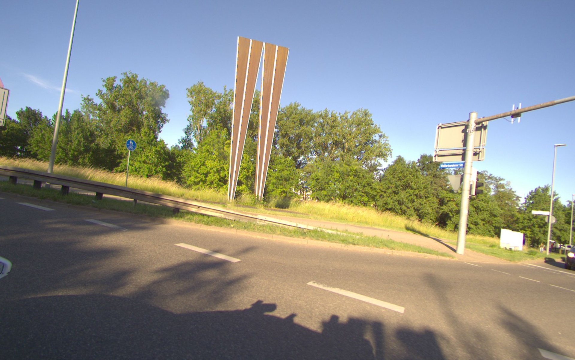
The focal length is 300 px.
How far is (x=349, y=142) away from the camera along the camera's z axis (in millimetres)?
70862

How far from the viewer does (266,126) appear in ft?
72.0

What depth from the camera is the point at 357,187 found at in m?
56.4

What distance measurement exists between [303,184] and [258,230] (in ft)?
181

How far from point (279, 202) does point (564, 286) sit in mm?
21809

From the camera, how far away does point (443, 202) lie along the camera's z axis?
6521 cm

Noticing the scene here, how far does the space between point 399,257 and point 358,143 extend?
6982 cm

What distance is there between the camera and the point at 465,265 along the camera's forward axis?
30.3ft

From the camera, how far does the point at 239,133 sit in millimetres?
21556

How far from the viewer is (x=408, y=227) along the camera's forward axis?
23243mm

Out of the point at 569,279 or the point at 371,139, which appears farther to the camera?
the point at 371,139

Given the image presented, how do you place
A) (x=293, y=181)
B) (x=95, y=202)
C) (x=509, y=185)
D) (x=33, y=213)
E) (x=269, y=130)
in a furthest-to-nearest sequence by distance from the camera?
(x=509, y=185)
(x=293, y=181)
(x=269, y=130)
(x=95, y=202)
(x=33, y=213)

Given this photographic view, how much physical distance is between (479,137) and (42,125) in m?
63.2

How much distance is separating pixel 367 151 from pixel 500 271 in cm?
7082

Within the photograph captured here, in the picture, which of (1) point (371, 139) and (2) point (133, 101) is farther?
(1) point (371, 139)

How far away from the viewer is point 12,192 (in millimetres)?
9445

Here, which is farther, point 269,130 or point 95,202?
point 269,130

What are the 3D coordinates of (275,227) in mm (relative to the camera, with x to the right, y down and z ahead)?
(-433, 1200, 9452)

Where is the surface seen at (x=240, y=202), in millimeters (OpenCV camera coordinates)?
(-3676, 1071, 22389)

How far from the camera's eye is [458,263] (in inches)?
376

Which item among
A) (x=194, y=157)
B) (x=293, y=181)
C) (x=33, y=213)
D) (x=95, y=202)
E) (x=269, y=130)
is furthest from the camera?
(x=194, y=157)

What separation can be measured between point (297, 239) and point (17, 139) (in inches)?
2535

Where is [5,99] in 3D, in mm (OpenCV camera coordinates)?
(-12487, -3754, 13040)
